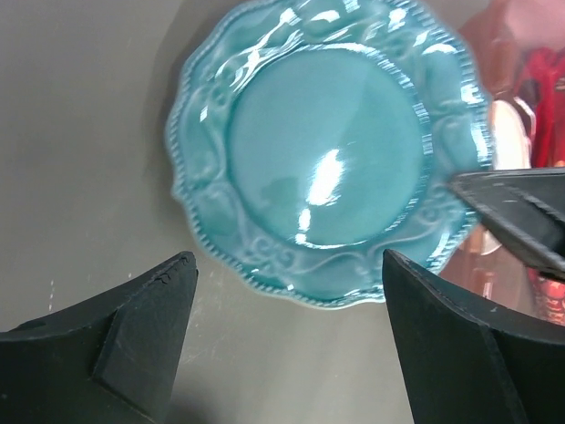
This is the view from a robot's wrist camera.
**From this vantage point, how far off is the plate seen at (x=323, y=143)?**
About 0.234 m

